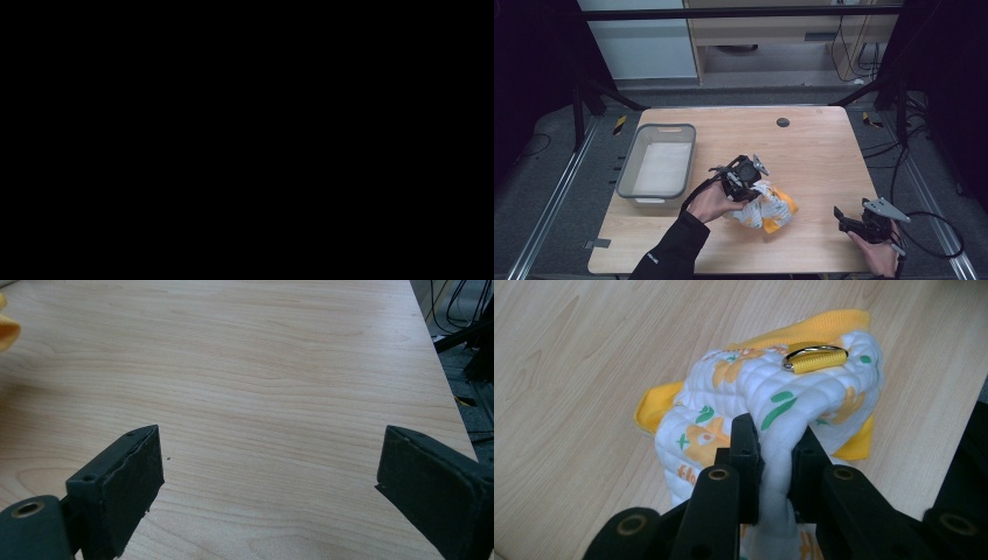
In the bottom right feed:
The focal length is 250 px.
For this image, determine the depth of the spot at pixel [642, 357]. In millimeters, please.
It's roughly 255 millimeters from the lens.
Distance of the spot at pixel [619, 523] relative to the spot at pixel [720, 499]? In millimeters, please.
Best guess: 24 millimeters.
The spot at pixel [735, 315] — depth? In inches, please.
Its depth is about 10.1 inches.
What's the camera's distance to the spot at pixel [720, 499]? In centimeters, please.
About 6.2 centimeters.
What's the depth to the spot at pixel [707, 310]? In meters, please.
Estimated at 0.260 meters.
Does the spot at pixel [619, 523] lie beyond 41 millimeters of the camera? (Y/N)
Y.
